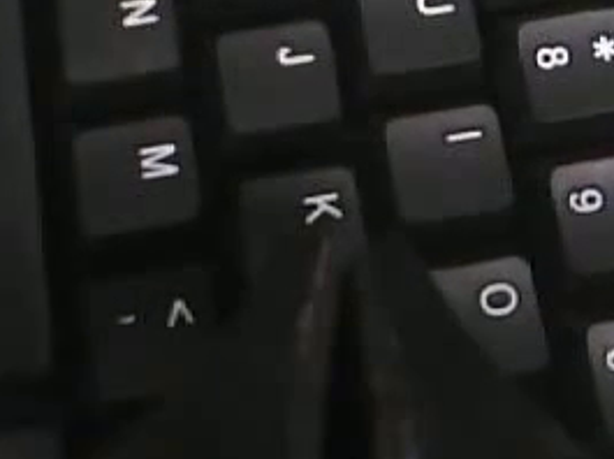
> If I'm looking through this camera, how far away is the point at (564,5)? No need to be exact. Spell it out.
six inches
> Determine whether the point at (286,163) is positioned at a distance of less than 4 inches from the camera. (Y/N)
N
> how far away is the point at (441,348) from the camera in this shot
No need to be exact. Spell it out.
four inches
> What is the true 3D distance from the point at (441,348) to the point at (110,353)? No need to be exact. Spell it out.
two inches
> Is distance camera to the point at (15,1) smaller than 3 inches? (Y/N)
N
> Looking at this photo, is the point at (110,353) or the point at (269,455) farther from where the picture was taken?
the point at (110,353)
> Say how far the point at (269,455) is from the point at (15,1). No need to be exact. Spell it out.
three inches
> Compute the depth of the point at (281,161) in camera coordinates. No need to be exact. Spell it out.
six inches
